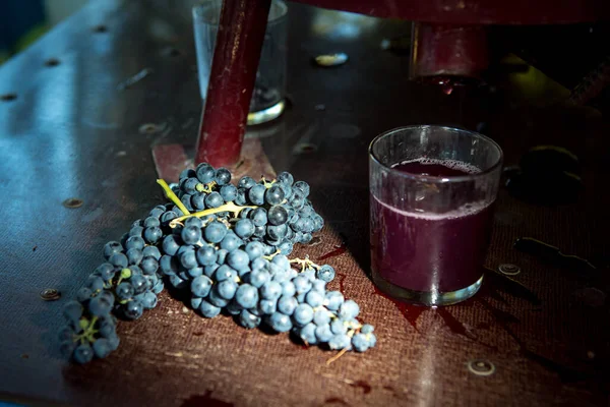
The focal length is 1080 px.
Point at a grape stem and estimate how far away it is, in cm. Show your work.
Pixel: (211, 212)
Edges: (170, 221), (255, 207)
Apparent size = sqrt((255 - 170)^2 + (221 - 207)^2) = 86 px
Real size ≈ 5.2 cm
Depth = focal length * real size / apparent size = 1080 * 5.2 / 86 = 65.3 cm
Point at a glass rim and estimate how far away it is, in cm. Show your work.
Pixel: (431, 176)
Edges: (368, 151), (502, 160)
Apparent size = sqrt((502 - 368)^2 + (160 - 151)^2) = 134 px
Real size ≈ 7.5 cm
Depth = focal length * real size / apparent size = 1080 * 7.5 / 134 = 60.4 cm
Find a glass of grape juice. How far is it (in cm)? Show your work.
Pixel: (432, 211)
Edges: (424, 304), (438, 127)
Apparent size = sqrt((438 - 424)^2 + (304 - 127)^2) = 178 px
Real size ≈ 10.3 cm
Depth = focal length * real size / apparent size = 1080 * 10.3 / 178 = 62.5 cm
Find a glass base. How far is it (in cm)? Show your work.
Pixel: (426, 294)
Edges: (373, 282), (474, 294)
Apparent size = sqrt((474 - 373)^2 + (294 - 282)^2) = 102 px
Real size ≈ 6.0 cm
Depth = focal length * real size / apparent size = 1080 * 6.0 / 102 = 63.5 cm
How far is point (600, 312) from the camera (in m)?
0.639
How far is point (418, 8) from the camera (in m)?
0.586
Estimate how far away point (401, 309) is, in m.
0.642
